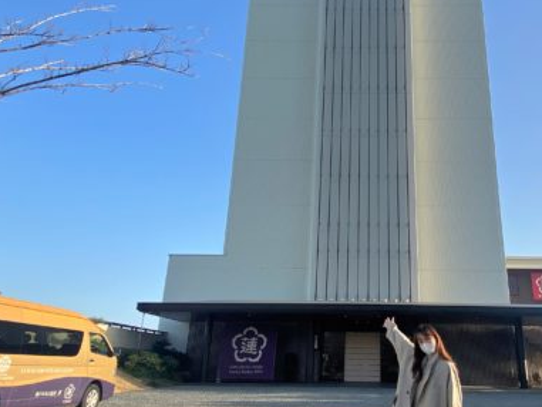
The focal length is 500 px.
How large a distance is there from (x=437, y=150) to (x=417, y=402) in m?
23.3

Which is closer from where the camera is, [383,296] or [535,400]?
[535,400]

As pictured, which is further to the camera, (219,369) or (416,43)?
(416,43)

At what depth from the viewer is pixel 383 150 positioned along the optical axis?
24.6 metres

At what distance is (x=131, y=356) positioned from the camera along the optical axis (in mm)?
22320

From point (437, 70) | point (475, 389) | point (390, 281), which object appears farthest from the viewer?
point (437, 70)

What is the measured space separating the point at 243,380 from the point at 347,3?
66.0ft

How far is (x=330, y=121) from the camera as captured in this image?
25.5 metres

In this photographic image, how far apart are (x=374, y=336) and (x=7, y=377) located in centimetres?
1611

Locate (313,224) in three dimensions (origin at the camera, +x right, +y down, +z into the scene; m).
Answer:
(2.16, 1.00, 24.08)

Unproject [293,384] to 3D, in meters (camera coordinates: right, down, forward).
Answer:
(1.02, 7.52, 20.53)

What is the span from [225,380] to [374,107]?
1495 cm

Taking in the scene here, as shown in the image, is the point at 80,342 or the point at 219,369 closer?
the point at 80,342

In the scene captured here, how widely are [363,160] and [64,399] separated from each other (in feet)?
58.2

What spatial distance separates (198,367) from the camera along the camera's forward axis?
23.5m

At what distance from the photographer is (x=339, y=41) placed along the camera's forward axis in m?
26.8

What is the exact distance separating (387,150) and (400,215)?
11.4 feet

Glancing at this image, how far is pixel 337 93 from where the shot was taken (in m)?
26.0

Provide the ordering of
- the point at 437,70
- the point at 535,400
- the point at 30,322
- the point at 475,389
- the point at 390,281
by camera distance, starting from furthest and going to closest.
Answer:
the point at 437,70
the point at 390,281
the point at 475,389
the point at 535,400
the point at 30,322

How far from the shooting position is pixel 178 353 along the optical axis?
25.9 meters

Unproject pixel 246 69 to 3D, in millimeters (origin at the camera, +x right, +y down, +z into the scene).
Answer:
(-1128, -7414, 28676)

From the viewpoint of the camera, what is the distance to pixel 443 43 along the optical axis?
27.0 meters

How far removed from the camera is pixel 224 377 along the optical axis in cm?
2192
